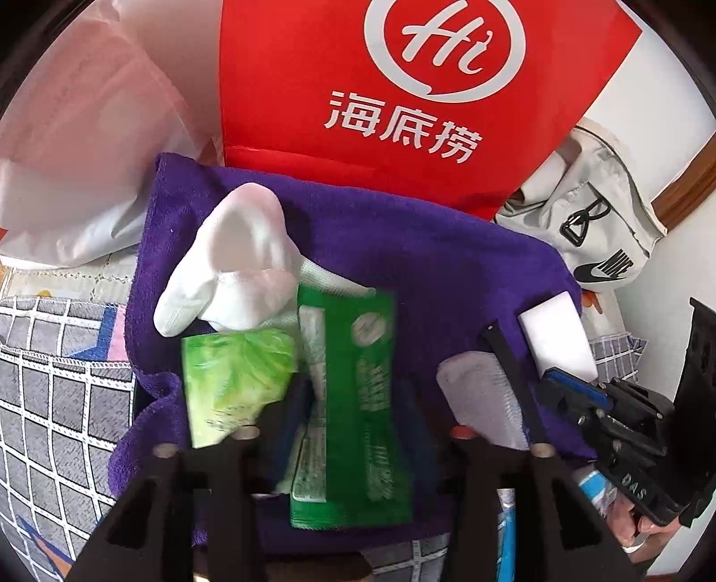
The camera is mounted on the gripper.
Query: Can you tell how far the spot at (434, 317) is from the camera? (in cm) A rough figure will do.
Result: 19 cm
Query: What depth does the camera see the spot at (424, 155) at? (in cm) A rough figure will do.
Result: 15 cm
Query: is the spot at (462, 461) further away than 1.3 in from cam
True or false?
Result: true
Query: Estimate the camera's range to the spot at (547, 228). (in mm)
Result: 214 mm
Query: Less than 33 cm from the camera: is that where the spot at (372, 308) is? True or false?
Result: true
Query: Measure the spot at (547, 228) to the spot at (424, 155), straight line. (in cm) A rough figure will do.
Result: 16 cm
